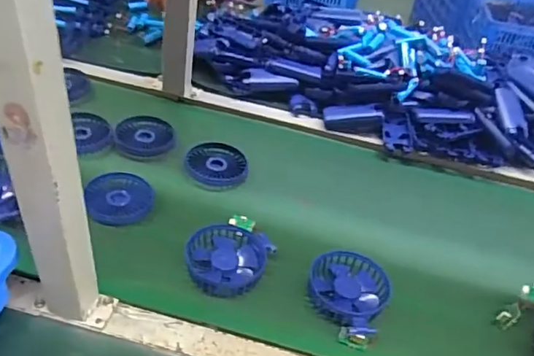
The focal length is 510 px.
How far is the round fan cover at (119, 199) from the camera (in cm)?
65.0
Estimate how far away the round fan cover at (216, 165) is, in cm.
72.0
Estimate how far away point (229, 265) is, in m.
0.57
